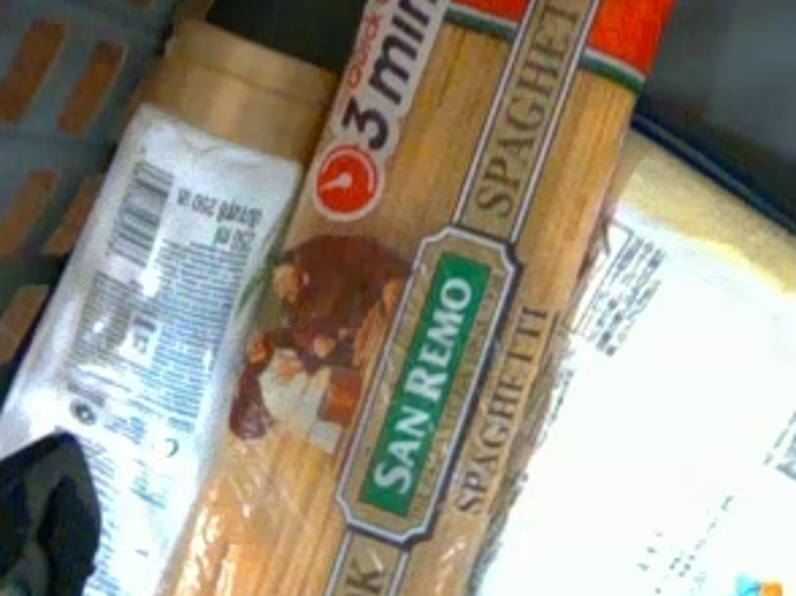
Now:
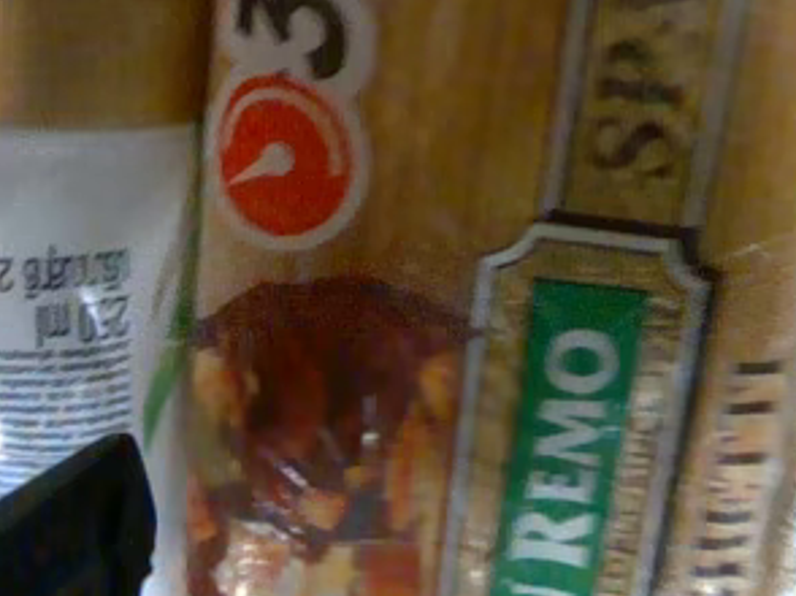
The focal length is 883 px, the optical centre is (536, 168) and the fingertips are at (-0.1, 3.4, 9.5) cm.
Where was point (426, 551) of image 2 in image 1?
[365, 378]
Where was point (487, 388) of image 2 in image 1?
[411, 299]
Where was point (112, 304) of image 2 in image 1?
[248, 235]
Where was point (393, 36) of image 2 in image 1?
[406, 138]
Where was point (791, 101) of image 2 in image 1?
[565, 198]
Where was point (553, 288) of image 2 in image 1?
[450, 257]
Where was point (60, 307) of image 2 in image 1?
[228, 229]
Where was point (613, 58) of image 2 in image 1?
[492, 163]
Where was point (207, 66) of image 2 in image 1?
[318, 140]
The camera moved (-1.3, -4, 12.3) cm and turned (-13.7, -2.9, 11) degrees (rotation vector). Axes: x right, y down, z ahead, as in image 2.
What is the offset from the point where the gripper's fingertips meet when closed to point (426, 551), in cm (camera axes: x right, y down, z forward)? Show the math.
In image 1: (365, 378)
Lens distortion: small
Corrected for the turn = (365, 378) rotated by (13.7, 2.9, -11) degrees = (437, 187)
Disparity in y = 187 - 551 = -364 px
Pixels from centre = 187 - 168 = 19 px
Depth = (focal length * move down - pixels from centre * move ahead) / disparity = (883 * (-4) - 19 * 12.3) / (-364) = (-3532 - 233.7) / (-364) = -3765.7 / (-364) = 10.3 cm
Right of the camera = (x - centre x) * depth / focal length = (426 - 536) * 10.3 / 883 = -1.3 cm
Down from the camera = (y - centre y) * depth / focal length = (551 - 168) * 10.3 / 883 = 4.5 cm
Offset = (right, down, depth) - fingertips = (-1.3, 4.5, 10.3) - (-0.1, 3.4, 9.5) = (-1.2, 1.1, 0.8) cm
Would closing now pinch that exact spot? maybe
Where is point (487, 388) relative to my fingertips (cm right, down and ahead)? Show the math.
In image 1: (411, 299)
Lens distortion: small
Corrected for the turn = (411, 299) rotated by (13.7, 2.9, -11) degrees = (464, 105)
Disparity in y = 105 - 388 = -283 px
Pixels from centre = 105 - 168 = -63 px
Depth = (focal length * move down - pixels from centre * move ahead) / disparity = (883 * (-4) - (-63) * 12.3) / (-283) = (-3532 - (-774.9)) / (-283) = -2757.1 / (-283) = 9.7 cm
Right of the camera = (x - centre x) * depth / focal length = (487 - 536) * 9.7 / 883 = -0.5 cm
Down from the camera = (y - centre y) * depth / focal length = (388 - 168) * 9.7 / 883 = 2.4 cm
Offset = (right, down, depth) - fingertips = (-0.5, 2.4, 9.7) - (-0.1, 3.4, 9.5) = (-0.4, -1.0, 0.2) cm
Would closing now pinch that exact spot? maybe
